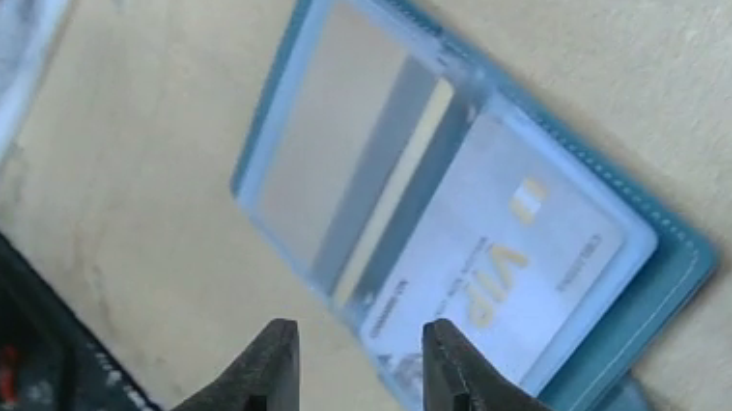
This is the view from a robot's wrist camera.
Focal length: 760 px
With respect to the fingers, the blue card holder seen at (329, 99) is located on the left.
Counting only the direction the gripper points, the blue card holder is ahead of the jaw tips by 11.3 centimeters.
